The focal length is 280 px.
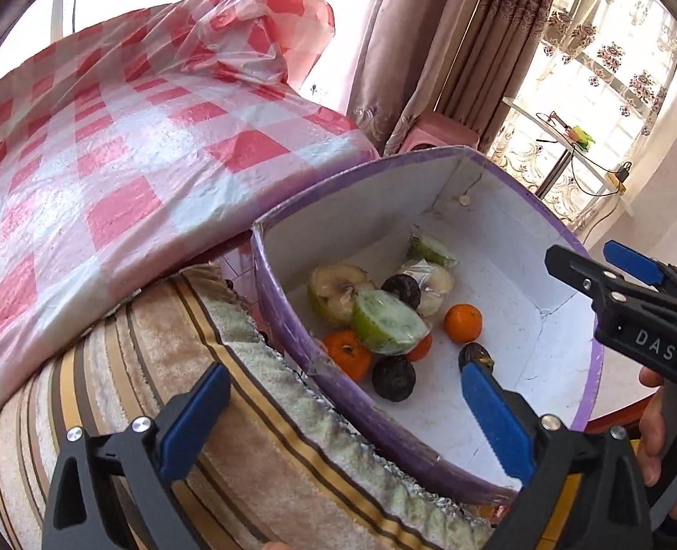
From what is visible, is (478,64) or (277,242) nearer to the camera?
(277,242)

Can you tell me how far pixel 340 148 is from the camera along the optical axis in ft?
0.77

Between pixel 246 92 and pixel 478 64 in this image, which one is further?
pixel 478 64

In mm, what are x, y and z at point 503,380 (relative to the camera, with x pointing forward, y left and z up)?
(253, -179, -114)

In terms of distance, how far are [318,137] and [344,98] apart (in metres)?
0.94

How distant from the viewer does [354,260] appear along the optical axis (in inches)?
12.11

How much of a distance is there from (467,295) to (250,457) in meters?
0.30

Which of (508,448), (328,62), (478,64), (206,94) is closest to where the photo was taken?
(508,448)

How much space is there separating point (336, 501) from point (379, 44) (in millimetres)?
1132

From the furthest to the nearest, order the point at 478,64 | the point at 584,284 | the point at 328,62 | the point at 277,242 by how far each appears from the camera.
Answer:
the point at 478,64 > the point at 328,62 > the point at 277,242 > the point at 584,284

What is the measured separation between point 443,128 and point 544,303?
929 mm

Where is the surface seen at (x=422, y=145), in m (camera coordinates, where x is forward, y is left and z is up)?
(1.056, -0.349, 0.549)

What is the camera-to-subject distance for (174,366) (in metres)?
0.10

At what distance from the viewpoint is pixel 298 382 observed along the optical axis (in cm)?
13.3

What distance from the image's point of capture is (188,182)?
17.5cm

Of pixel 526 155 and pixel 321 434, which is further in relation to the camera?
pixel 526 155

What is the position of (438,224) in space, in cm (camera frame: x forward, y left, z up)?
(37.7, -14.1, 7.2)

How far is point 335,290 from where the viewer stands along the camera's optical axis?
0.24m

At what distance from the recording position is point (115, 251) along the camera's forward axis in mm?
130

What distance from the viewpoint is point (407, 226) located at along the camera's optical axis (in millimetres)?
361

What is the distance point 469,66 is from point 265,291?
1556 mm

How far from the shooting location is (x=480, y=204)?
34.1cm

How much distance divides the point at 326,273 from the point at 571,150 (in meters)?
1.07
